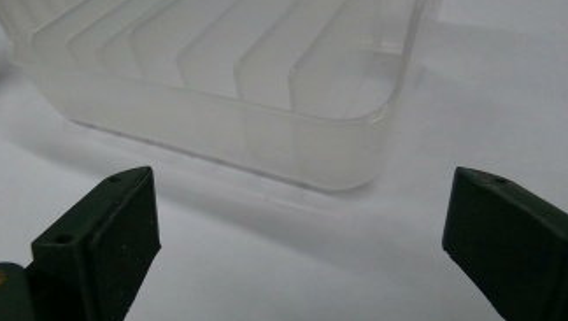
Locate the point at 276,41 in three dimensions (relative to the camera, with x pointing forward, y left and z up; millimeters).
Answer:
(170, 4, 53)

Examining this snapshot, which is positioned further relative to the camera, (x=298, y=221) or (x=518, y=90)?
(x=518, y=90)

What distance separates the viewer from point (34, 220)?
192mm

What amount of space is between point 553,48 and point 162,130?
236 millimetres

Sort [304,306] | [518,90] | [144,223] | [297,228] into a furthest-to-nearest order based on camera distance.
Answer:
[518,90], [297,228], [304,306], [144,223]

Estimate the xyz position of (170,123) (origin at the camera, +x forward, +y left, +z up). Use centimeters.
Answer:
(18.7, 5.6, 1.8)

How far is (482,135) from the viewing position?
0.646 feet

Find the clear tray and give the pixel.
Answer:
[248, 69]

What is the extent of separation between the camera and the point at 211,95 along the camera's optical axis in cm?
15.5

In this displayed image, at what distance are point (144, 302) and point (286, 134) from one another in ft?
0.30

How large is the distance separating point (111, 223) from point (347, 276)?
0.11 meters

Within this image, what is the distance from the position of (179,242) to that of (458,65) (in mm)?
192

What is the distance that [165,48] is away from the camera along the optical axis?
0.613ft

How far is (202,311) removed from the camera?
150 millimetres

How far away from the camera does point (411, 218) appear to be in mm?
169

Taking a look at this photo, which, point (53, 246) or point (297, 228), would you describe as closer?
point (53, 246)

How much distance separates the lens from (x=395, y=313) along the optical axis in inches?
5.58

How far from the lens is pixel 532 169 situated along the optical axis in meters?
0.18
